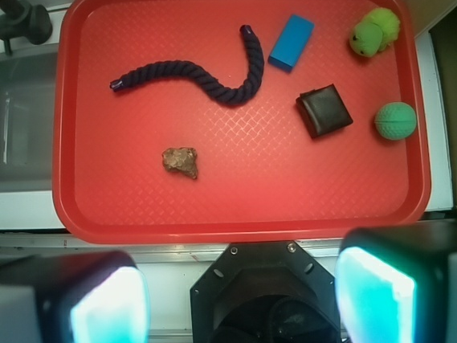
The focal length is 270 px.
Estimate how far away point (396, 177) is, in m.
0.285
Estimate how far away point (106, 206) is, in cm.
27.7
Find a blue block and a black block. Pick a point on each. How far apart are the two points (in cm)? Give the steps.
Blue block: pixel (291, 42), depth: about 28.6 cm
Black block: pixel (324, 110), depth: about 26.9 cm
Difference in the image plane: about 8.4 cm
Depth difference = 28.6 - 26.9 = 1.7 cm
Distance = sqrt(difference in the image plane^2 + depth difference^2) = sqrt(8.4^2 + 1.7^2) = 8.6 cm
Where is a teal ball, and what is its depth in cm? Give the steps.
Pixel: (395, 120)
Edges: (374, 121), (417, 121)
Span in pixels = 417 - 374 = 43 px
Physical span: about 4.2 cm
Distance = focal length * physical span / span in pixels = 270 * 4.2 / 43 = 26.4 cm
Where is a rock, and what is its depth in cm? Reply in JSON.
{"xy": [181, 161], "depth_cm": 26.7}
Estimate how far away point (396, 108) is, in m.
0.263
